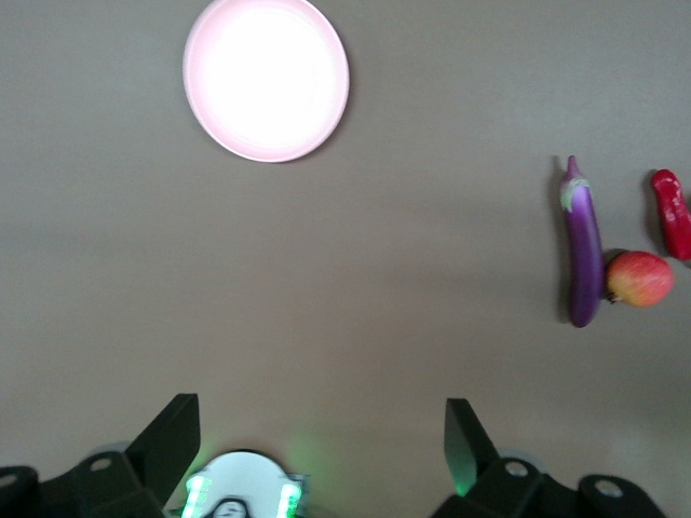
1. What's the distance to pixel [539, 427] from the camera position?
69.2 cm
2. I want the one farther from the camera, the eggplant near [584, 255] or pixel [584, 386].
Pixel [584, 386]
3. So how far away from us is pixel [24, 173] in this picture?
55.9 cm
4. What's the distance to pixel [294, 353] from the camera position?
64.6 cm
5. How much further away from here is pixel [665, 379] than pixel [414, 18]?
15.8 cm
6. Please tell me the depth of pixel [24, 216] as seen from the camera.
57.6 cm
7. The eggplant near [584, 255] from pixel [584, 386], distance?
23.8 cm
